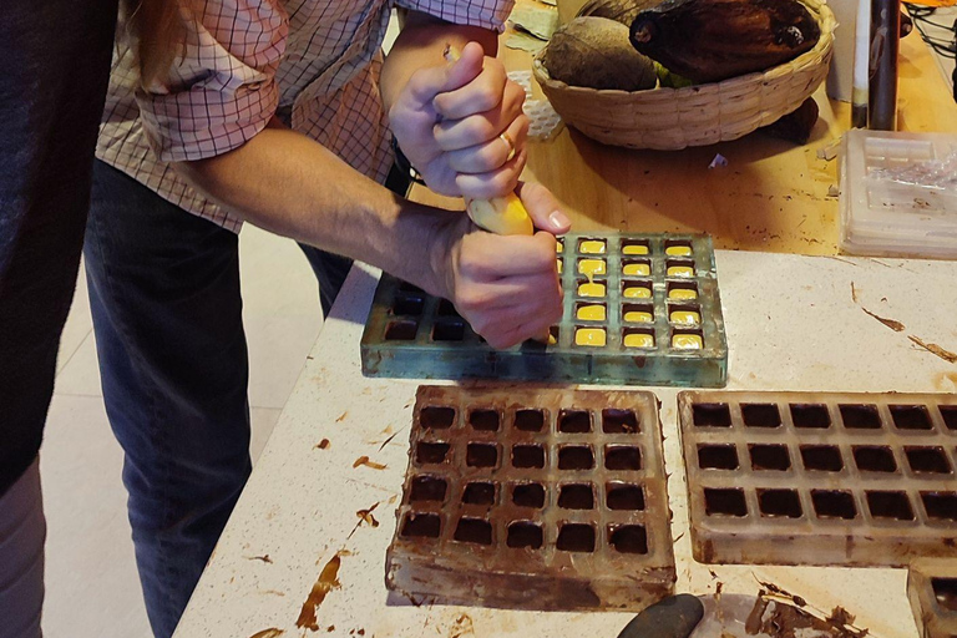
The physical width of the chocolate mold seen at (533,501) comes out to 0.173 meters.
A ruler laid along the dark chocolate mold tray seen at (583,348) would read about 0.272 meters.
